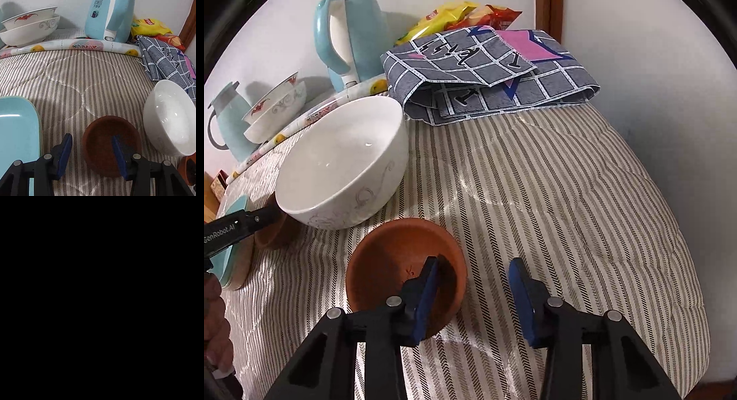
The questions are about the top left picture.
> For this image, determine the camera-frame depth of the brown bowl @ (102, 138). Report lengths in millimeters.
roughly 120 mm
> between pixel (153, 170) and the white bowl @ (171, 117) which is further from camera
the white bowl @ (171, 117)
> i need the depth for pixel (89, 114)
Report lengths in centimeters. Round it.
roughly 16 cm
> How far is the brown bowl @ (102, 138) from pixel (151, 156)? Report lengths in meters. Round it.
roughly 0.09 m
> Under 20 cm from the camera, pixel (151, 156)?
yes
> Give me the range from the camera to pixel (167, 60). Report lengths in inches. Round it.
roughly 8 in
